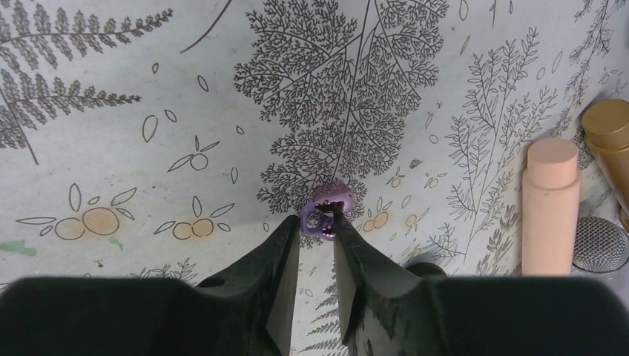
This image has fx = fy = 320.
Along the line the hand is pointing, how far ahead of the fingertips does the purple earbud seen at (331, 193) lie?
1.4 cm
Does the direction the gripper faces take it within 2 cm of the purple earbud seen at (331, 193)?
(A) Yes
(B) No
A
